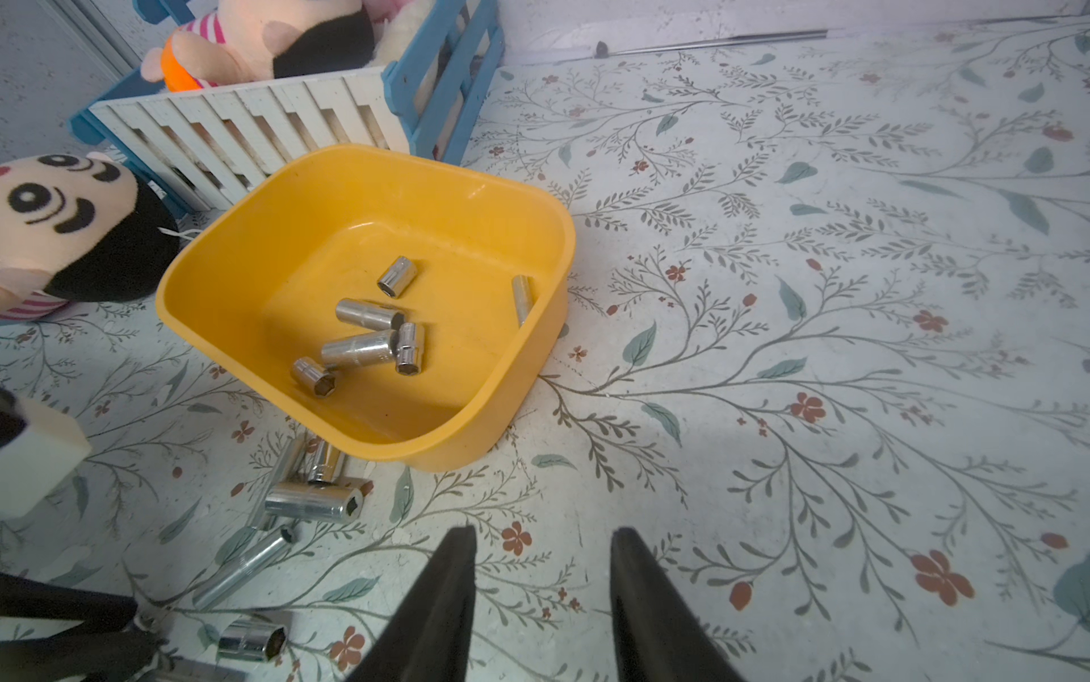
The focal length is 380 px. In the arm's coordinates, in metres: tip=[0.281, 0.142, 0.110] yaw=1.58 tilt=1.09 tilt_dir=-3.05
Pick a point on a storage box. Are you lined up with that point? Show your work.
Storage box: pixel (470, 414)
Spot straight below the gripper: (576, 585)
Offset right in the picture ≈ -0.036 m
Offset up in the picture ≈ 0.052 m
Picture right, in the arm's axes = (cos(yaw), sin(yaw)) = (cos(1.58), sin(1.58)) = (-0.009, 1.000)
Picture up, in the arm's axes = (-sin(yaw), cos(yaw)) = (-1.000, -0.009)
Move = offset right × picture right + offset up × picture up = -0.036 × (-0.009, 1.000) + 0.052 × (-1.000, -0.009) = (-0.052, -0.036) m
Target = tip + move = (0.281, 0.142) + (-0.052, -0.036) = (0.229, 0.106) m
Distance to move = √((-0.052)² + (-0.036)²) = 0.063 m
Lined up (within 0.02 m)? 0.063 ≥ 0.02, so no
